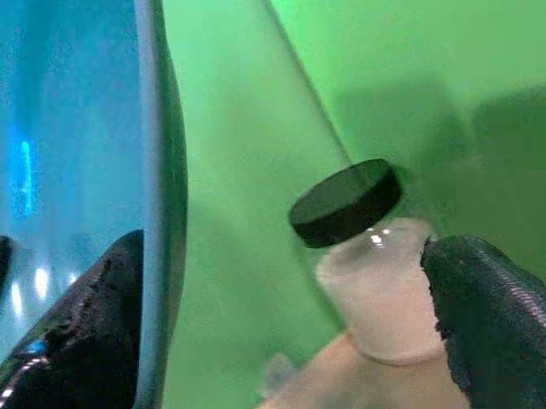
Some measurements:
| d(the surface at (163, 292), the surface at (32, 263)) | 18.0 cm |
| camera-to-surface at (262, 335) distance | 39.9 cm |
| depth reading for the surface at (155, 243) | 6.5 cm |
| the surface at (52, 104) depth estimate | 19.2 cm |
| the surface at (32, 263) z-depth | 21.0 cm |
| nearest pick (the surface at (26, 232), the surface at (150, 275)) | the surface at (150, 275) |
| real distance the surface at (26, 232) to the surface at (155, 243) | 18.7 cm |
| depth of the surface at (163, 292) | 6.7 cm |
